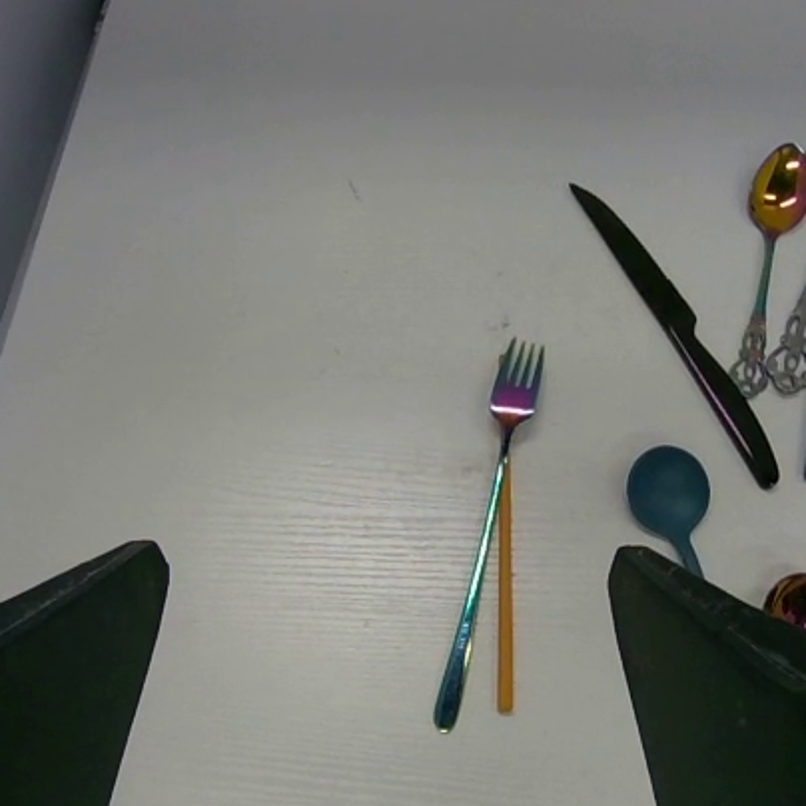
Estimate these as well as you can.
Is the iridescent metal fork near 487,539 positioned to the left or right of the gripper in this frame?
Right.
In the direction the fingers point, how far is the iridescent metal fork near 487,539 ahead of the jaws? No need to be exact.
Roughly 0.14 m.
